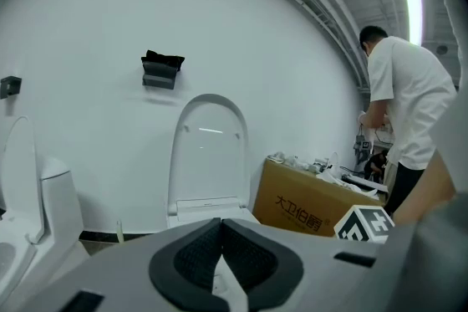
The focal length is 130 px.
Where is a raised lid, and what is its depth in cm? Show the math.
Location: (208, 151)
Endpoints: (203, 95), (209, 198)
Size in the image = sqrt((209 - 203)^2 + (198 - 95)^2) = 103 px
Actual size ≈ 48.2 cm
Depth = focal length * actual size / size in the image = 130 * 48.2 / 103 = 60.8 cm
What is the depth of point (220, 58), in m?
0.687
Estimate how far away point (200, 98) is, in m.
0.536
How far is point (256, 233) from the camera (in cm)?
7.8
